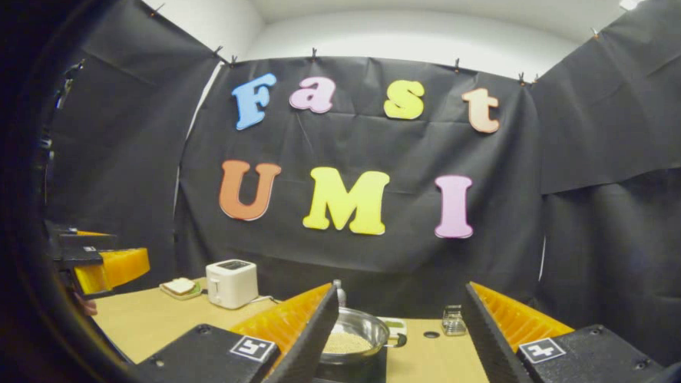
Pixel column 339, row 205 appears at a camera distance of 110.3 centimeters.
In terms of distance to the camera, between pixel column 198, row 269 and pixel column 577, row 230 the larger belongs to pixel column 198, row 269.
Of pixel column 608, row 215 and pixel column 355, row 173, the one with the larger depth is pixel column 355, row 173.
From the lens, pixel column 449, row 237 is about 95.2 centimeters away.
The camera is separated from pixel column 425, row 56 by 125.5 centimeters.
Measured in 3D, the distance from pixel column 577, row 230 to pixel column 449, row 237 is 55.6 centimeters.
Measured point to point, pixel column 355, row 173 and pixel column 608, row 215 are 107.3 centimeters apart.
